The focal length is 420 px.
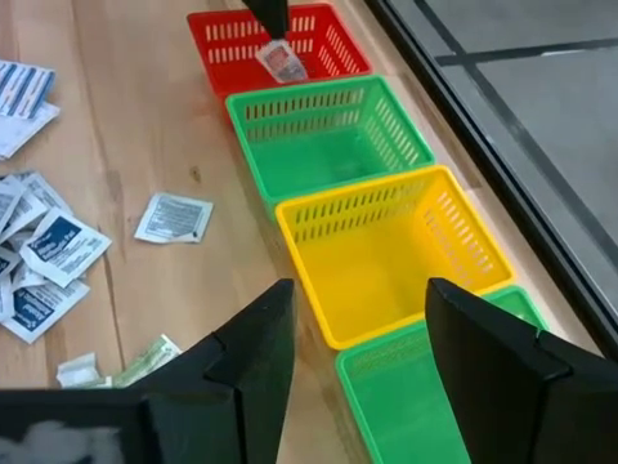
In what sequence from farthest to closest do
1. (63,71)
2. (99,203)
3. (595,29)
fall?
(595,29) > (63,71) > (99,203)

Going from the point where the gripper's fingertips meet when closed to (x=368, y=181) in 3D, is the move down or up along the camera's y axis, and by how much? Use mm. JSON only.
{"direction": "up", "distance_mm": 58}

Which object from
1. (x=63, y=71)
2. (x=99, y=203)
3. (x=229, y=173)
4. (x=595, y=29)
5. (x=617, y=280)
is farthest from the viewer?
(x=595, y=29)

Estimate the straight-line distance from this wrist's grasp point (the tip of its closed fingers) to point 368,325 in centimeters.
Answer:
22.5

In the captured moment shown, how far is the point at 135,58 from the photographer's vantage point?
1.449 ft

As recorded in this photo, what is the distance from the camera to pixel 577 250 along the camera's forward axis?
147.4 cm

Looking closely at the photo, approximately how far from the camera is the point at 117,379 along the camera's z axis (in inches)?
11.22

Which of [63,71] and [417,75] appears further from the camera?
[417,75]

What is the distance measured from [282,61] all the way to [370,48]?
135 millimetres

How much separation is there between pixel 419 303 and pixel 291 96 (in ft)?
0.69

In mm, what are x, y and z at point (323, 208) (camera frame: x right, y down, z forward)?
(12, -18, 325)

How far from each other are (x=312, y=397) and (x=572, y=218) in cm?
161.7

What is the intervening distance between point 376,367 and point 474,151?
0.26 metres

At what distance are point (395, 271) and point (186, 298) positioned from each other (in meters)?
0.17

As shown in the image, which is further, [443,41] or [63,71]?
[443,41]

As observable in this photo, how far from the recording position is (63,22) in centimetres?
45.4

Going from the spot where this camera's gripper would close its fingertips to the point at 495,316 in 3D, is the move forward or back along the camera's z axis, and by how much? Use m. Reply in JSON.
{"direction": "back", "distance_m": 0.025}

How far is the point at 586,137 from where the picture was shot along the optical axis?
1.80 meters

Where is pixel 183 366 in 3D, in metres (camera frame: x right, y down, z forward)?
(-0.019, 0.021, 0.065)

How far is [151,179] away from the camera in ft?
1.21

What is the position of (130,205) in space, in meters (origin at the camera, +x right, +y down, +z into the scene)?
(-0.147, -0.022, 0.354)

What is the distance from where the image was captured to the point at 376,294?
1.115 ft

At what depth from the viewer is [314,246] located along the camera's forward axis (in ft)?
1.16

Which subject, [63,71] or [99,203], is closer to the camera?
[99,203]

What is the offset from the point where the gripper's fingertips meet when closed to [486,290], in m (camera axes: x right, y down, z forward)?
(0.110, 0.024, 0.184)

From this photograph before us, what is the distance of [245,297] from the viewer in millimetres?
328

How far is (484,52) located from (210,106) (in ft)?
6.55
